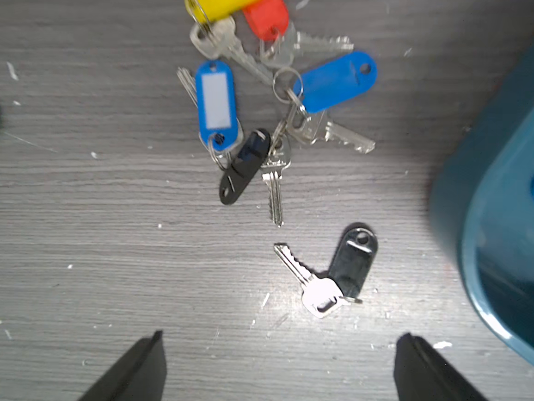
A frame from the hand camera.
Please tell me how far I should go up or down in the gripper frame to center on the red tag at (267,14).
up by 3.5 inches
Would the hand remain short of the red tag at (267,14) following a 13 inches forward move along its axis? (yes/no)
no
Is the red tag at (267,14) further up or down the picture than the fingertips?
up
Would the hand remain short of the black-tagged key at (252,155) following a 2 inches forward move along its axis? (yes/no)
yes
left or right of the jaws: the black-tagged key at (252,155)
left
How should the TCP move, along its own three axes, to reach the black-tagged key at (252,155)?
left by 0.4 inches / up by 0.9 inches / forward by 3.9 inches
